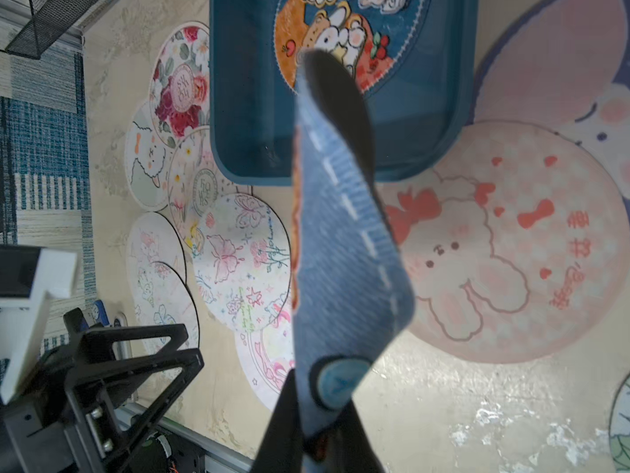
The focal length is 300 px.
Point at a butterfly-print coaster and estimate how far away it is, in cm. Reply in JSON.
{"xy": [243, 257], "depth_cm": 40.4}
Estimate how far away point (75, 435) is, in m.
0.18
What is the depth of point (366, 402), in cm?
31.6
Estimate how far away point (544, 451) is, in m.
0.24
